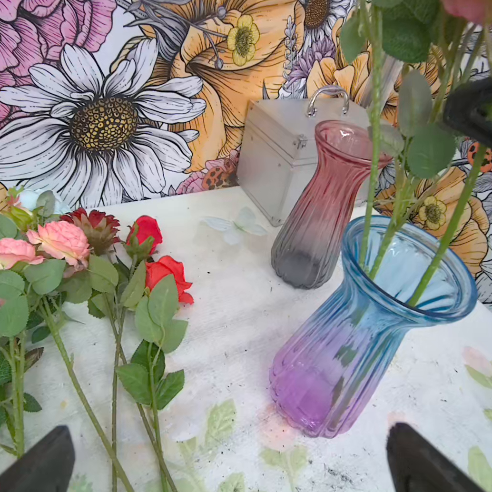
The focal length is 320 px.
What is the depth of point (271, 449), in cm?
34.0
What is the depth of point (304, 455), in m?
0.343
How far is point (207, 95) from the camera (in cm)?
54.9
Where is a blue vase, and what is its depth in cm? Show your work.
Location: (331, 362)
Opposite edges: (273, 398), (438, 240)
Size in the image = sqrt((438 - 273)**2 + (398 - 240)**2) = 228 px
Real size ~ 22.6 cm
Distance = focal length * real size / size in the image = 320 * 22.6 / 228 = 31.7 cm
